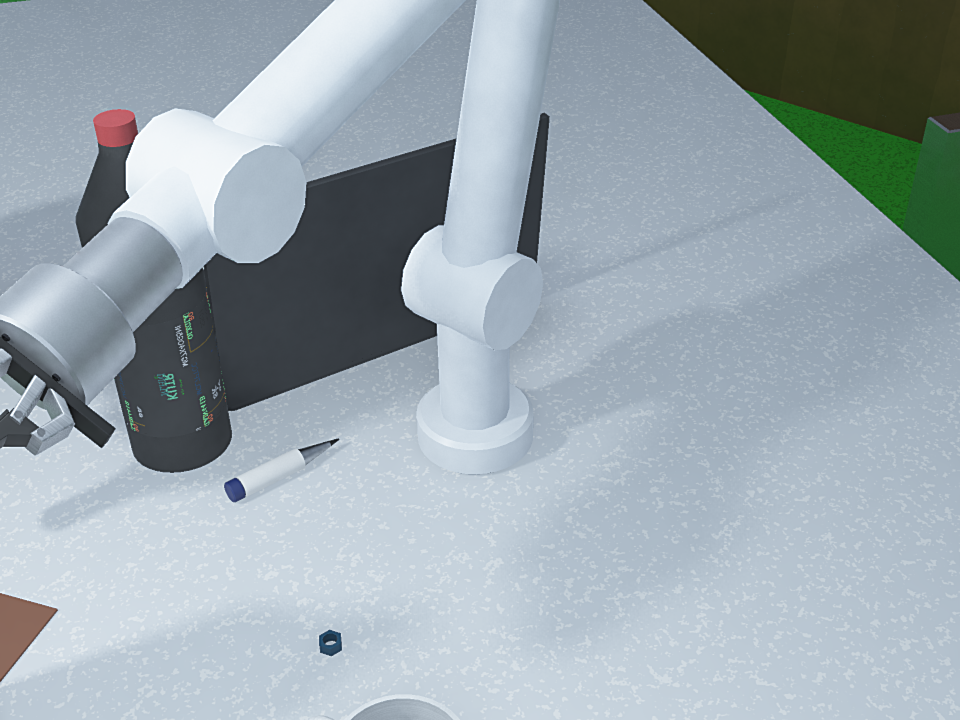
Measure the straight-line distance from the nut seen at 327,638 to the marker seen at 273,471.
[a] 0.09 m
[b] 0.18 m

b

The spot at pixel 250,417: more than 0.82 m from the lens or not?
[a] No
[b] Yes

b

Please identify which of the spot at pixel 443,583 and the spot at pixel 42,367 is nearest the camera.
[a] the spot at pixel 42,367
[b] the spot at pixel 443,583

a

Can you measure the spot at pixel 264,481 to the spot at pixel 42,367?
[a] 0.18 m
[b] 0.37 m

b

how far away is the nut seen at 327,638 from the camera in this shot
[a] 2.16 m
[b] 1.38 m
[c] 0.88 m
[d] 0.56 m

c

For this image, determine the depth of the marker seen at 273,471.
[a] 0.55 m
[b] 1.01 m

b

So how far away from us is the spot at pixel 361,698 in this picture?
[a] 0.84 m
[b] 1.34 m

a

depth of the spot at pixel 491,124
[a] 0.42 m
[b] 0.88 m

b

